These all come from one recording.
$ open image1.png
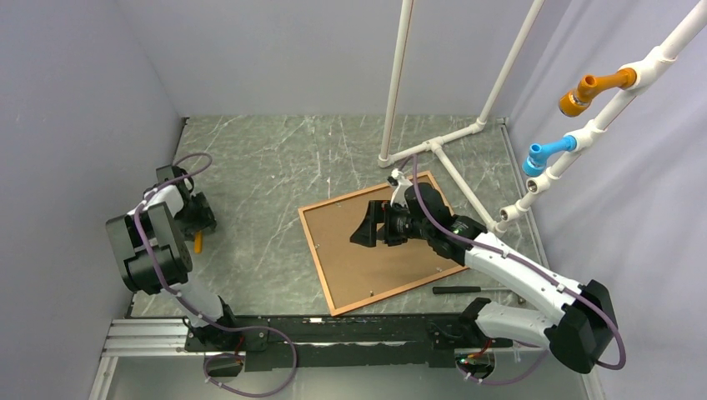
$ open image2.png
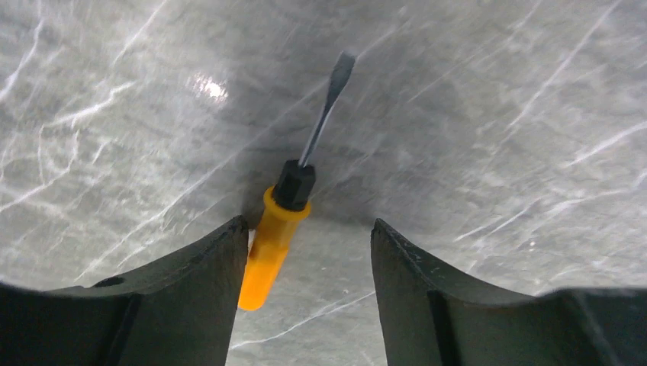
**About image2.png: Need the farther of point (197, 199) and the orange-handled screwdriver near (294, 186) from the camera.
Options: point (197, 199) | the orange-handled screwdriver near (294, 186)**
point (197, 199)

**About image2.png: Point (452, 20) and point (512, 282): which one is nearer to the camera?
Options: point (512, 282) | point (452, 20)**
point (452, 20)

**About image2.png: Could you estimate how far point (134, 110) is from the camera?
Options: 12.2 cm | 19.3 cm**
12.2 cm

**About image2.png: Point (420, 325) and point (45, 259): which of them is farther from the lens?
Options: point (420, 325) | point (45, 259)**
point (45, 259)

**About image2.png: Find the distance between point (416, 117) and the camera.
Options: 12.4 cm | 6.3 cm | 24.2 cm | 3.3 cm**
12.4 cm

